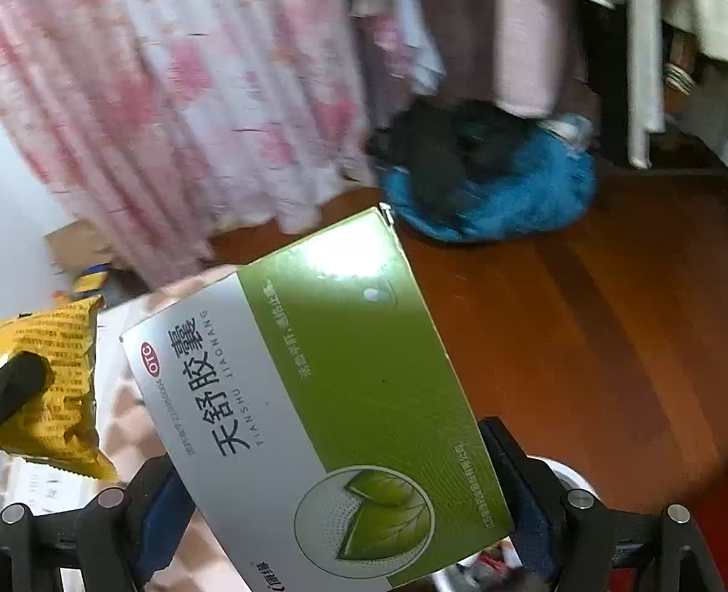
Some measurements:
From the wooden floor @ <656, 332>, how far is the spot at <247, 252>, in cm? 128.0
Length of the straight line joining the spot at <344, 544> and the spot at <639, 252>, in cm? 122.8
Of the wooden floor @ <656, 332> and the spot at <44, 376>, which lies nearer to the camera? spot at <44, 376>
